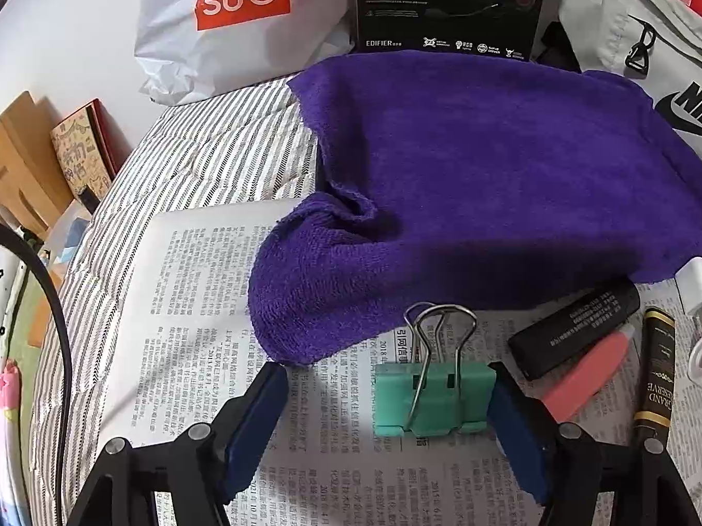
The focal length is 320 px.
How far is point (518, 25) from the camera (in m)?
0.252
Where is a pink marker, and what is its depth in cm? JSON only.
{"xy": [603, 359], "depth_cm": 10.9}
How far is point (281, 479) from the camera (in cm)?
9.8
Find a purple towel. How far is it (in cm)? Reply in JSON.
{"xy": [485, 182], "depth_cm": 17.0}
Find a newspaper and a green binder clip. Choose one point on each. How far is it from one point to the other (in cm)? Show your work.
Newspaper: at (341, 509), depth: about 9.2 cm
Green binder clip: at (424, 399), depth: about 10.1 cm
Gap across the image: about 5.0 cm
Depth gap = 10.1 - 9.2 = 0.9 cm
Straight-line distance = sqrt(gap across the image^2 + depth gap^2) = sqrt(5.0^2 + 0.9^2) = 5.1 cm
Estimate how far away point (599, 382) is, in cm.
10.5
